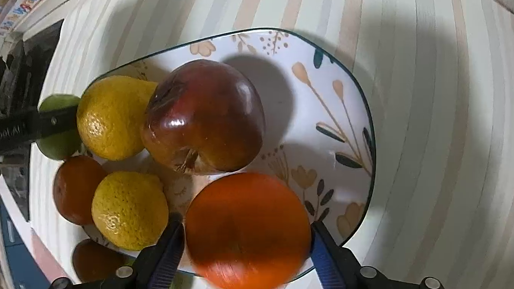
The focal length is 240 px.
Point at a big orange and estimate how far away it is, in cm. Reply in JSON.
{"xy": [246, 233], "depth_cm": 9.2}
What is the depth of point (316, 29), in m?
0.144
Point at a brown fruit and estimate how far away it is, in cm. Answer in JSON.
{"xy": [94, 260], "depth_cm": 17.5}
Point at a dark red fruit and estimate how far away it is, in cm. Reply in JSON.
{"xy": [205, 115], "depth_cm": 10.1}
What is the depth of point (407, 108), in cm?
12.5
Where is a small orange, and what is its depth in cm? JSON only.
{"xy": [75, 187], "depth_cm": 15.7}
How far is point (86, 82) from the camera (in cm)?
23.1
